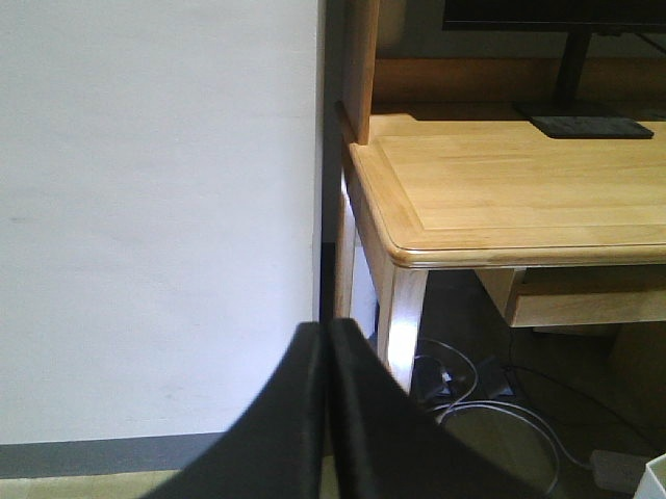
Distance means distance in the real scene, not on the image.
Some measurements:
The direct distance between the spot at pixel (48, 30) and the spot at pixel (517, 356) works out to 1335 millimeters.
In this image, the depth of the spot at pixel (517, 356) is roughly 1446 millimeters.
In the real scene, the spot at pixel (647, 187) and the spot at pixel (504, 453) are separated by 771 millimeters, point to point.
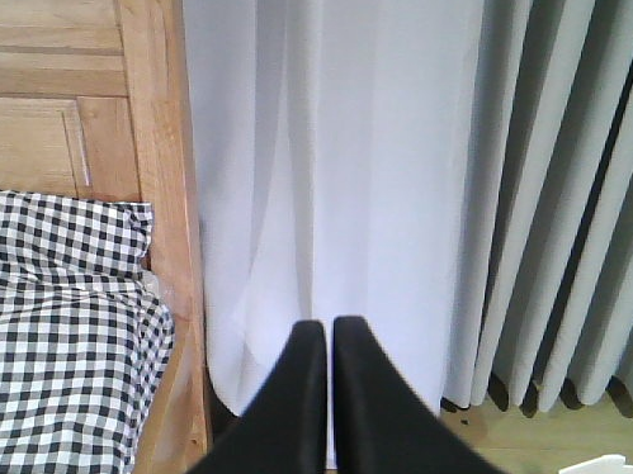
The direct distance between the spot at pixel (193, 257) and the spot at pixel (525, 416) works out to 843 millimeters.
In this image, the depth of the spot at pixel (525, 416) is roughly 1363 millimeters.
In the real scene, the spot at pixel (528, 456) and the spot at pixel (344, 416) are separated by 1316 millimeters, point to point.
